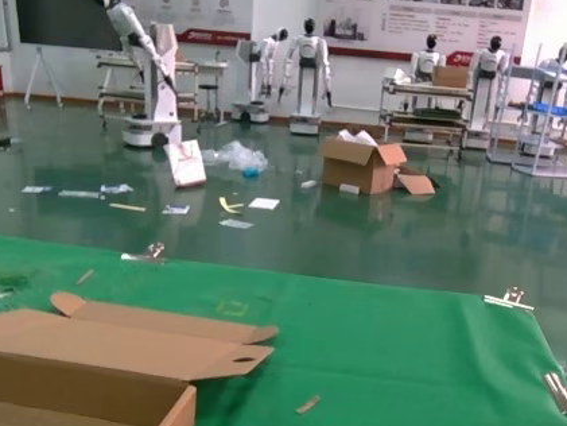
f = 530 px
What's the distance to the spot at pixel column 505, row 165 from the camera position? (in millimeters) 5870 mm.
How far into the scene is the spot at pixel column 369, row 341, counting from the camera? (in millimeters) 672 mm.
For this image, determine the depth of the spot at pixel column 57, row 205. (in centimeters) 381.7 cm.
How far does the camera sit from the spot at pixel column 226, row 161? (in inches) 202.6 in.
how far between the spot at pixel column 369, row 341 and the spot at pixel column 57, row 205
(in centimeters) 356.3 cm.
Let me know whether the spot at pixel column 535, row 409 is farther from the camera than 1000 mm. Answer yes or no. No.
